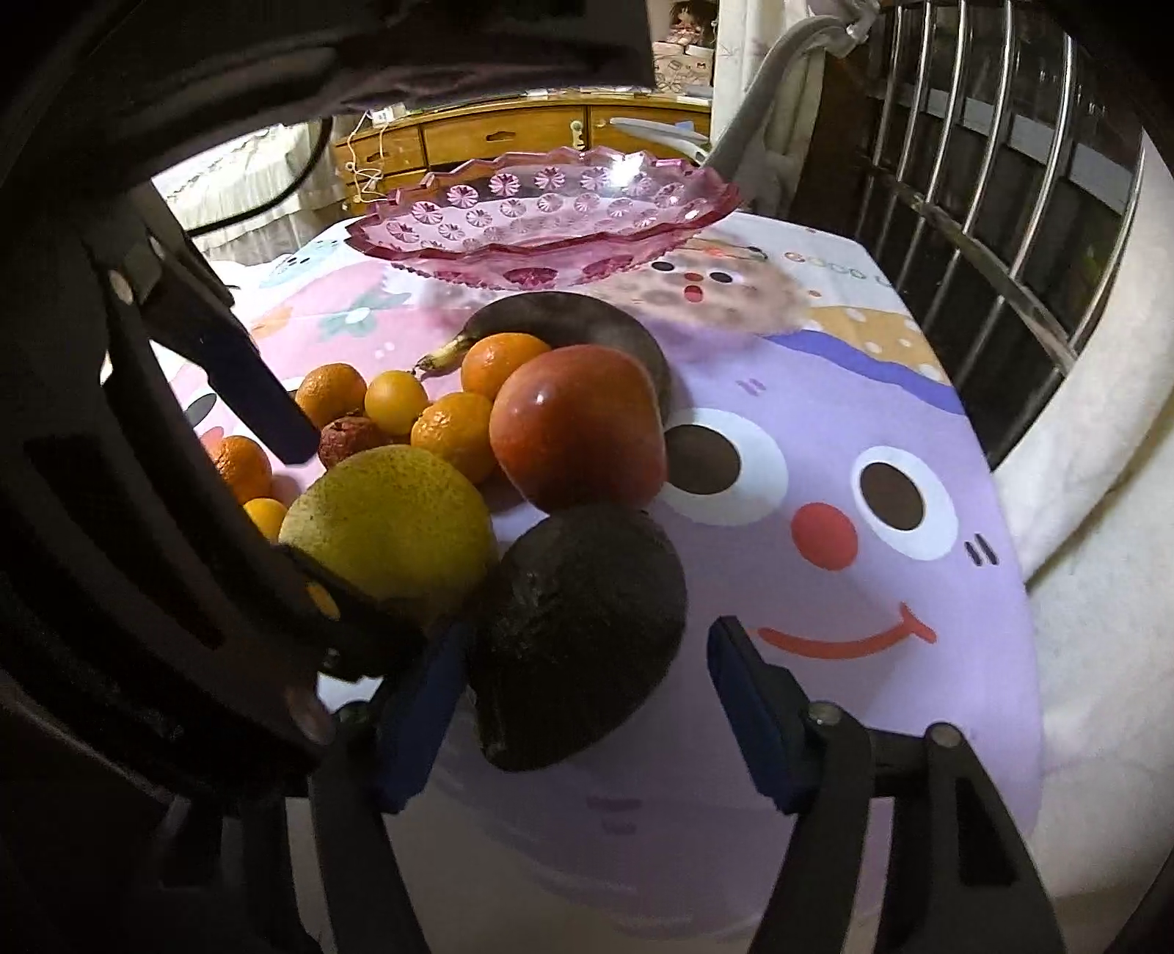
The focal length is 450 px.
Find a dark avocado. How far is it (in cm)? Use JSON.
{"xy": [580, 610], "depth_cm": 10.5}
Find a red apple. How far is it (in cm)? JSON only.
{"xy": [577, 432], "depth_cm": 13.3}
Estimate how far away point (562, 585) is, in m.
0.107
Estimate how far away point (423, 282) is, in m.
0.309
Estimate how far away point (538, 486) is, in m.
0.144
